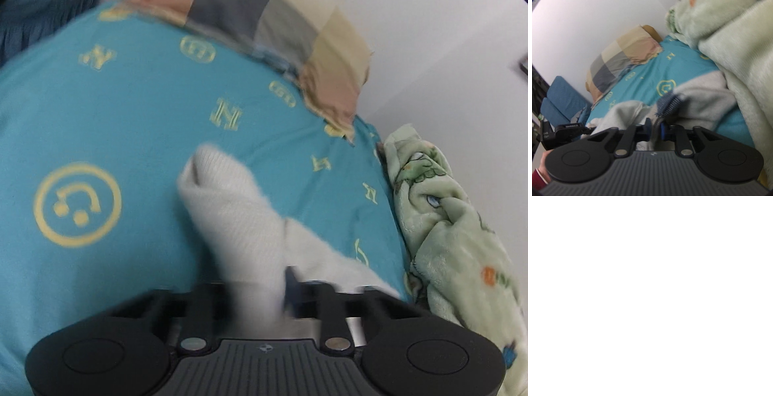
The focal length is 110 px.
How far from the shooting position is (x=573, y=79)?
97.9cm

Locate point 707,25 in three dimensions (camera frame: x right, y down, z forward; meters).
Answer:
(0.091, -0.119, 0.149)

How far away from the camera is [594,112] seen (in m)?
0.659

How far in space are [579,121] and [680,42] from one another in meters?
0.975

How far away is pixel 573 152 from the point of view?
0.152 ft

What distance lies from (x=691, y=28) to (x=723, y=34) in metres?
0.113

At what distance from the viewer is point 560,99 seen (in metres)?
0.971

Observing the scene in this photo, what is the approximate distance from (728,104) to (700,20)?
0.495 feet

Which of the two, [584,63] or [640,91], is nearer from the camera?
[640,91]

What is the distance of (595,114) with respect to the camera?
61.2 cm

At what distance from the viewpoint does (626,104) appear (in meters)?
0.201

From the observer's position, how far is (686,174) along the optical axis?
0.040 metres

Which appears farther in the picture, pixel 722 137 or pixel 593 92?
pixel 593 92

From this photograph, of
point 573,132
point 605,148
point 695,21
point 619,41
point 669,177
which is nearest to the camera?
point 669,177

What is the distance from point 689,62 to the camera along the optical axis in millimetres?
345

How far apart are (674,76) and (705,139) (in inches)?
11.51

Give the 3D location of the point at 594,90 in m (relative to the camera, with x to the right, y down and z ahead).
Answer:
(-0.447, -0.033, 0.757)

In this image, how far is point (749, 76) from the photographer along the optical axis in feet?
0.269

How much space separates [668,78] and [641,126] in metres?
0.281

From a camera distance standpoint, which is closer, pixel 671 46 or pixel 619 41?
pixel 671 46

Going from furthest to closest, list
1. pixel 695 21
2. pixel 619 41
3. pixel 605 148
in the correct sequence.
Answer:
1. pixel 619 41
2. pixel 695 21
3. pixel 605 148

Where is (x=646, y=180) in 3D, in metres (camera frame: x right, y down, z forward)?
(-0.003, 0.037, 0.038)

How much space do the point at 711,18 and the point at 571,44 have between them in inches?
46.24
